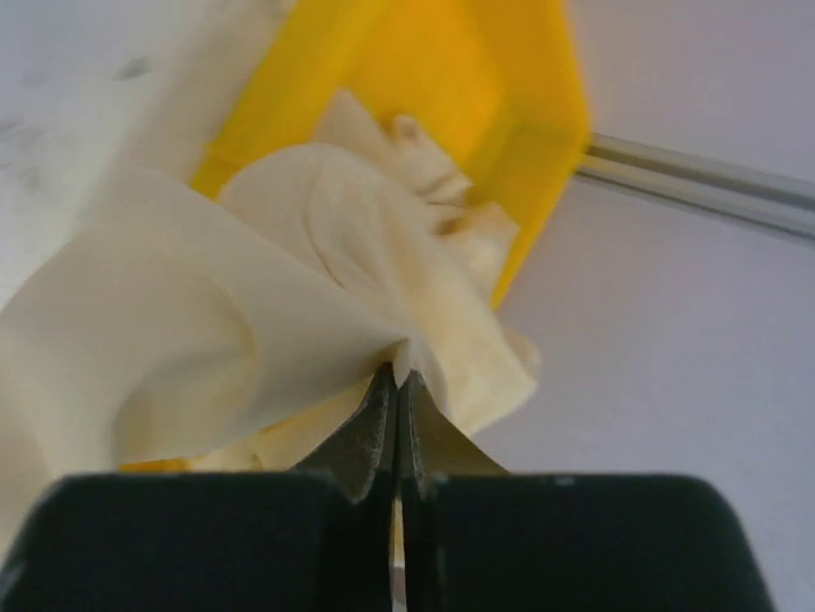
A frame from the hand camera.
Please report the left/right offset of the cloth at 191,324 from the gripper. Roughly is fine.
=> Roughly 3 inches to the left for the cloth at 191,324.
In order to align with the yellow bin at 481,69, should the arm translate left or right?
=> right
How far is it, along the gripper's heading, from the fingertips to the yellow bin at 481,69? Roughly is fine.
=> Approx. 11 inches.
